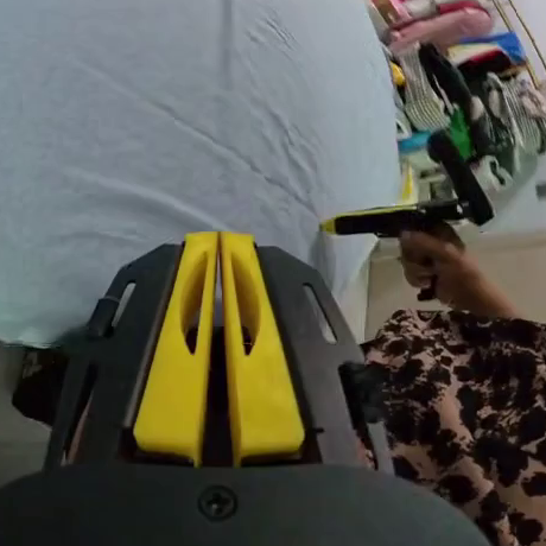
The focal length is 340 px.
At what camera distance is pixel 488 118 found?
1.773m

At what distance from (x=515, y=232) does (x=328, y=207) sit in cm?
241.2

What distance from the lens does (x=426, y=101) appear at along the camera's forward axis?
5.417 ft

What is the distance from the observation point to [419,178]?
2.143 meters

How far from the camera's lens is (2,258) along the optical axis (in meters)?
0.162

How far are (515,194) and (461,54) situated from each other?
3.487ft

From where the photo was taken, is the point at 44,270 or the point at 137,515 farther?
the point at 44,270

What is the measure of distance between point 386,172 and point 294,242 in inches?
17.20

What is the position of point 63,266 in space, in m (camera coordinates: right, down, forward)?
(-0.139, -0.002, 0.196)

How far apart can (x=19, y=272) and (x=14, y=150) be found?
80mm

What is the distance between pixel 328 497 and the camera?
5.1 cm

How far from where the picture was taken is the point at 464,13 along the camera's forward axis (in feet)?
5.798

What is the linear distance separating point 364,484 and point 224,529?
0.025 meters

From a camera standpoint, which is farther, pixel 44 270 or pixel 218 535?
pixel 44 270

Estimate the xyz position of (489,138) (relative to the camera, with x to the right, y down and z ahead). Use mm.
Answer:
(1389, -792, 1789)

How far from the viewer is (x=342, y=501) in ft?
0.168

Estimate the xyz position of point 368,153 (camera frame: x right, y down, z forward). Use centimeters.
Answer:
(20.1, -23.8, 65.2)

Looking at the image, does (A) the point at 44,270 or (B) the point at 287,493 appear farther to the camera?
(A) the point at 44,270

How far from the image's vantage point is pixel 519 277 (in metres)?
2.143

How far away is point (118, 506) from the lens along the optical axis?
4.5 cm

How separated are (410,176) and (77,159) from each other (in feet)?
7.192
